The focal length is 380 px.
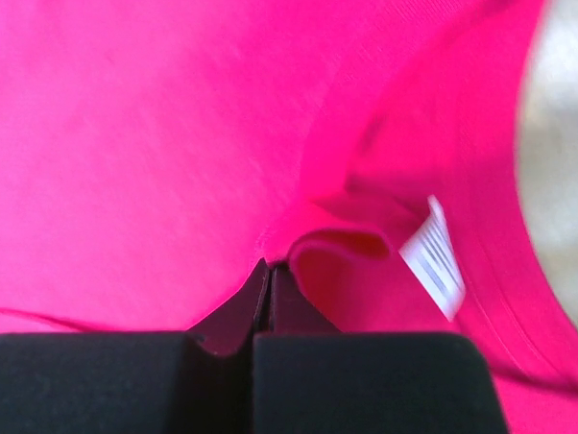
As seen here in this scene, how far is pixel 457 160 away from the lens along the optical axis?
144 millimetres

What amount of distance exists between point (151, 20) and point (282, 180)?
0.106m

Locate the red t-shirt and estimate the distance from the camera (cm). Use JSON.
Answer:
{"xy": [152, 129], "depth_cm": 20.6}

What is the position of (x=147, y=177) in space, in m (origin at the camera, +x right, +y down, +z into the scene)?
(-0.082, -0.023, 0.217)

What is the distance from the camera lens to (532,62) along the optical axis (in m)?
0.127

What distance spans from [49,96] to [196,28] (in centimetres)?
12.2

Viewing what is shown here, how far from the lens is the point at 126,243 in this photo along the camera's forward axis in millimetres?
240

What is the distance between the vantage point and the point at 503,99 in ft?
0.438

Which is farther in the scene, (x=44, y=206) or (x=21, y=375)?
(x=44, y=206)

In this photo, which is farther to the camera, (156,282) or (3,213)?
(3,213)

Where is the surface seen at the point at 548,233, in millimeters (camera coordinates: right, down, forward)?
(96, 6, 139)

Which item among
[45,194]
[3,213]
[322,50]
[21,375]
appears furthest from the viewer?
[3,213]

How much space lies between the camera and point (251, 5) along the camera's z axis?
0.164m

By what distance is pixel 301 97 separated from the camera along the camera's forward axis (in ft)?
0.542

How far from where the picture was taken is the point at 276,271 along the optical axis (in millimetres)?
128

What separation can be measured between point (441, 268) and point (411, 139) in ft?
0.171

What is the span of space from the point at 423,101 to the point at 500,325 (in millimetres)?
96

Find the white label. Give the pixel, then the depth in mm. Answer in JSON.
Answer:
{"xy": [438, 258], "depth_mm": 131}

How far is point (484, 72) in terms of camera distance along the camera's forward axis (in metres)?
0.134
